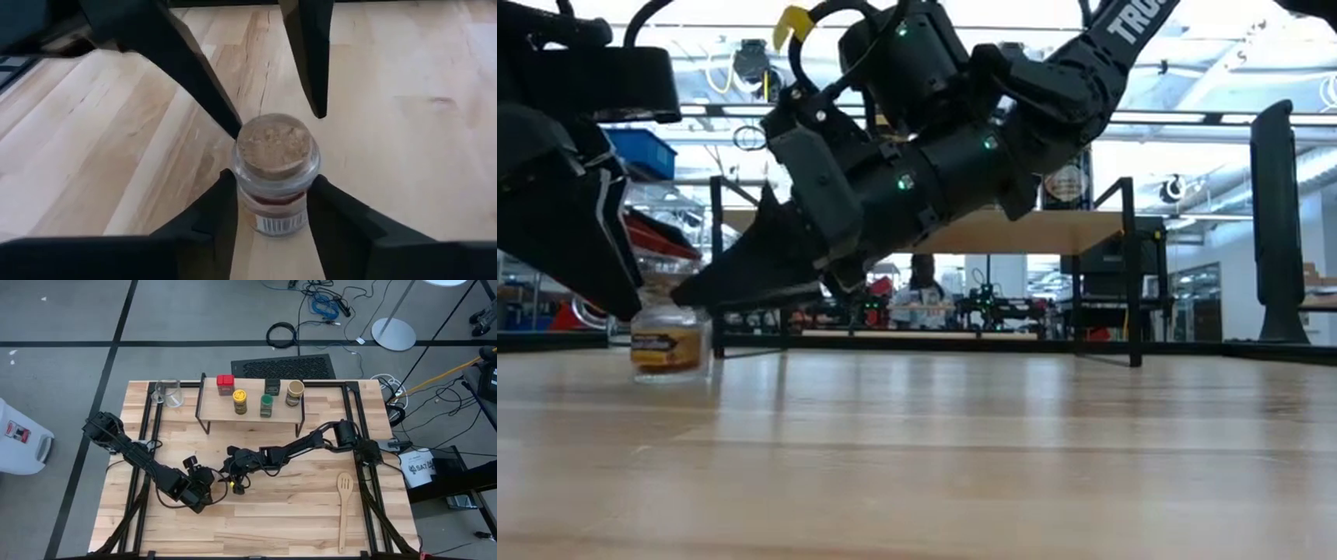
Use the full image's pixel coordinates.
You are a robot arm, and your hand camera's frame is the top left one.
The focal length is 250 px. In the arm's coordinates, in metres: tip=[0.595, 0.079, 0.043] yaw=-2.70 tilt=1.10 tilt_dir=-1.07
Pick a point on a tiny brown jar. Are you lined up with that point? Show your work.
Tiny brown jar: pixel (277, 173)
Spot straight below the gripper: (274, 185)
Gap right in the image ≈ 0.001 m
Gap up in the image ≈ -0.006 m, ignoring height (the point only appears above the landing spot because of the viewpoint)
Image right, in the arm's axes = (cos(yaw), sin(yaw)) = (cos(-2.70), sin(-2.70)) = (-0.904, -0.427)
Image up, in the arm's axes = (-sin(yaw), cos(yaw)) = (0.427, -0.904)
Move = gap right × image right + gap up × image up = 0.001 × (-0.904, -0.427) + (-0.006) × (0.427, -0.904) = (-0.003, 0.005) m
New position = tip + move = (0.595, 0.079) + (-0.003, 0.005) = (0.592, 0.084) m
Distance to move = √((-0.003)² + 0.005²) = 0.006 m
Lined up (within 0.02 m)? 0.006 < 0.02, so yes
